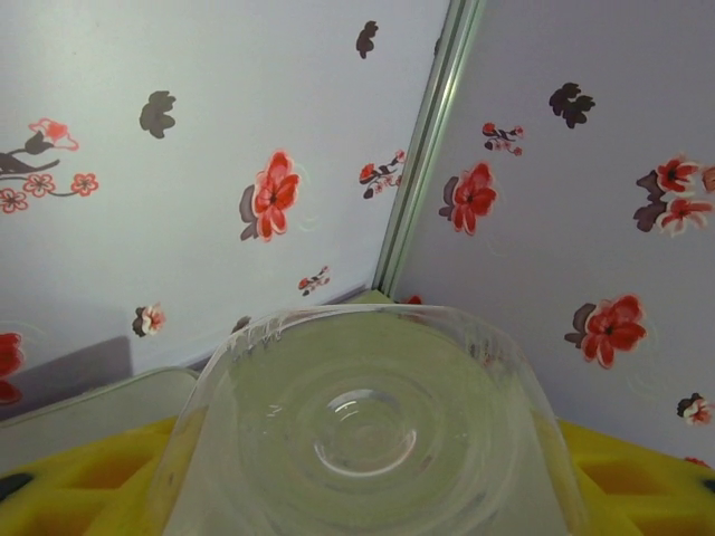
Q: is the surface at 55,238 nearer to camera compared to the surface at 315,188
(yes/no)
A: Yes.
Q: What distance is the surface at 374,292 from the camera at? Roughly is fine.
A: Approx. 81 cm.
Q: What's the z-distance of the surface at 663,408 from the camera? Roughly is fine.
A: Approx. 59 cm.
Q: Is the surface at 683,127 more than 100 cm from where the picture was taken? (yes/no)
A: No.
